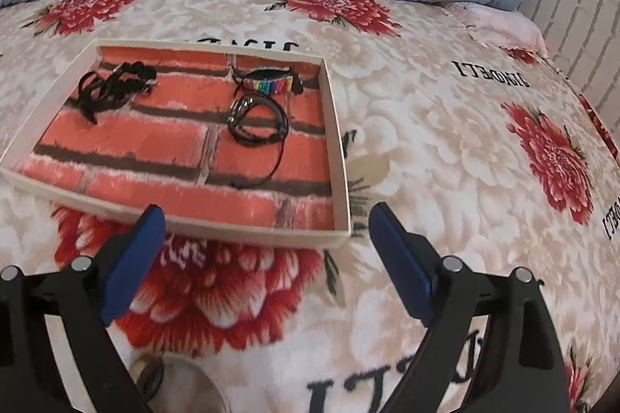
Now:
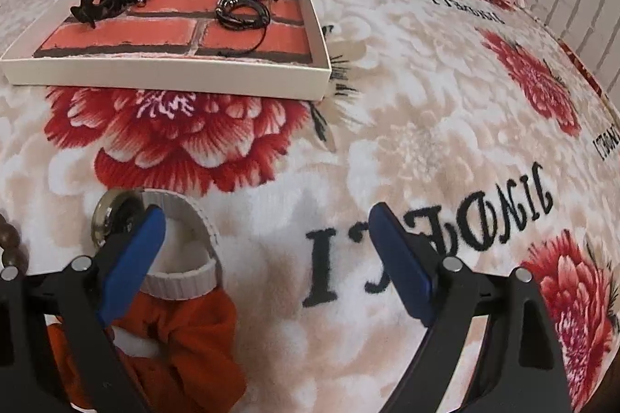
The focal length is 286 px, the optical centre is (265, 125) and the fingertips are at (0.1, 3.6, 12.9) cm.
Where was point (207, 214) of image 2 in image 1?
[219, 378]
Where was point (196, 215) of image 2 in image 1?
[209, 380]
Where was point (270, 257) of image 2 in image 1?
[274, 405]
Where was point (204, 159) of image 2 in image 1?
[217, 318]
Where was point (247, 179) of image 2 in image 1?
[257, 338]
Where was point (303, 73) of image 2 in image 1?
[321, 235]
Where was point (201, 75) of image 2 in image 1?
[212, 230]
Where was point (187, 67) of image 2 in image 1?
[197, 221]
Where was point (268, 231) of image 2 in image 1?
[274, 384]
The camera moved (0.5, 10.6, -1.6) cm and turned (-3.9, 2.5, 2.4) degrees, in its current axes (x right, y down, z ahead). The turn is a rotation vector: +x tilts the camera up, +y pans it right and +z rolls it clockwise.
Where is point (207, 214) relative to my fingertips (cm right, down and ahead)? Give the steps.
In image 1: (219, 378)
Lens distortion: too large to triangulate
Depth by eye ≈ 16.8 cm
Right of the camera ≈ -3.6 cm
Down from the camera ≈ 5.5 cm
From the fingertips = (right, down, depth) − fingertips = (-3.6, 5.5, 16.8) − (0.1, 3.6, 12.9) = (-3.7, 1.9, 3.9) cm
If I closed now, would that point be between the fingertips? no
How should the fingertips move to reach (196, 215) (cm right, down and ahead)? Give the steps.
In image 1: (209, 380)
Lens distortion: too large to triangulate
Depth by eye ≈ 14.6 cm
Right of the camera ≈ -3.7 cm
Down from the camera ≈ 4.8 cm
From the fingertips = (right, down, depth) − fingertips = (-3.7, 4.8, 14.6) − (0.1, 3.6, 12.9) = (-3.8, 1.2, 1.7) cm
If I closed now, would that point be between the fingertips? maybe
